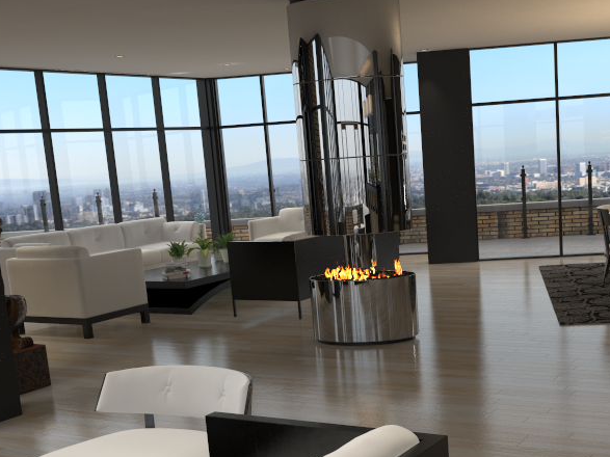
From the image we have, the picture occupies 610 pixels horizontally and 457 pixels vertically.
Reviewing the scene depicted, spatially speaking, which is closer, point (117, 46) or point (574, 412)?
point (574, 412)

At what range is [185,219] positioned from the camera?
44.2ft

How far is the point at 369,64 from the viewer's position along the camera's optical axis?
7.08 metres

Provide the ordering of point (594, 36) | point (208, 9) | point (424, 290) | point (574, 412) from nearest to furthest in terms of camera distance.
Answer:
1. point (574, 412)
2. point (208, 9)
3. point (424, 290)
4. point (594, 36)

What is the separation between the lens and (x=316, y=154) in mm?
7270

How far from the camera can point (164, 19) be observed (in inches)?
321

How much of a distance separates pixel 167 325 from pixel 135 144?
4338mm

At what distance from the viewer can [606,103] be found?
11.6 m

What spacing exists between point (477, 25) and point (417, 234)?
4348mm

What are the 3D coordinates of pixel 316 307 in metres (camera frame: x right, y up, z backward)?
(0.09, -0.65, -7.48)

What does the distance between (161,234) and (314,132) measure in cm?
563

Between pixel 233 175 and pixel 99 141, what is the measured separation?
242 centimetres

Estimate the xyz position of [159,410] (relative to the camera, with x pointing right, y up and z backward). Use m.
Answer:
(-0.62, -0.78, -3.93)

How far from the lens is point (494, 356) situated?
6509 millimetres

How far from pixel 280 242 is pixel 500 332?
243cm

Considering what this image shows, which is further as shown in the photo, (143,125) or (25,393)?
(143,125)

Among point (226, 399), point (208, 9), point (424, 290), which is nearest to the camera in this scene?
point (226, 399)

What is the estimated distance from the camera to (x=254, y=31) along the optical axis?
924 centimetres

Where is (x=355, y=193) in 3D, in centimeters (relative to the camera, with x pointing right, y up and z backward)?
(40, 26, -716)

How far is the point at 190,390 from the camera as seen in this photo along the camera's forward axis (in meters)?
3.87

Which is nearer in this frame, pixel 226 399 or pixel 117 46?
pixel 226 399

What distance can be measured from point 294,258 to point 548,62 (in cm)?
501

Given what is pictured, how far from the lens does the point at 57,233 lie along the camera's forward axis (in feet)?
36.5
